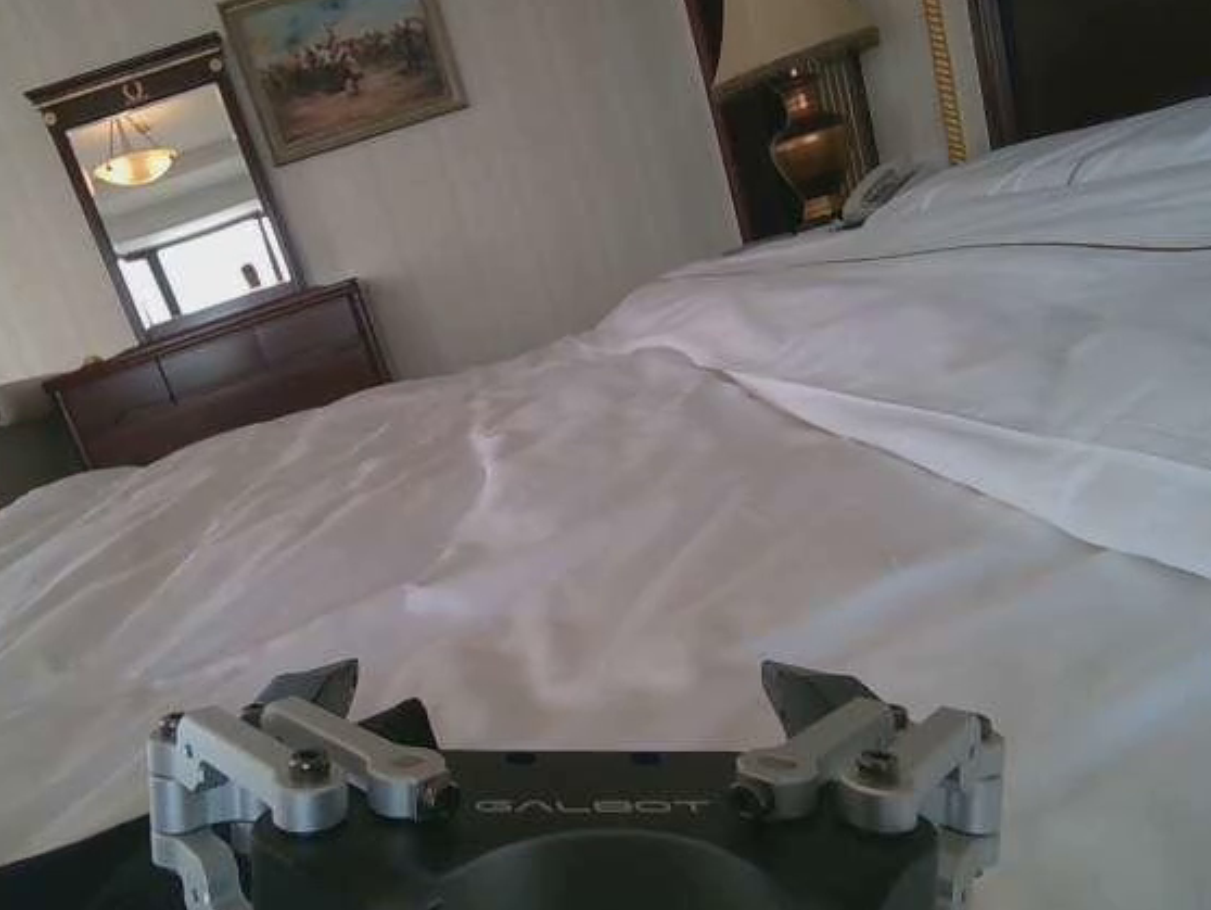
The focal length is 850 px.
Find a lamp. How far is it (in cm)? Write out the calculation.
Pixel: (137, 166)
Endpoints: (108, 146), (170, 165)
Size in the image = sqrt((170 - 108)^2 + (165 - 146)^2) = 65 px
Actual size ≈ 23.6 cm
Distance = focal length * actual size / size in the image = 850 * 23.6 / 65 = 308.6 cm
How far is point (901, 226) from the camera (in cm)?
86.9
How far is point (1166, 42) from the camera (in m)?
1.413
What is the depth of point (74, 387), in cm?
296.6
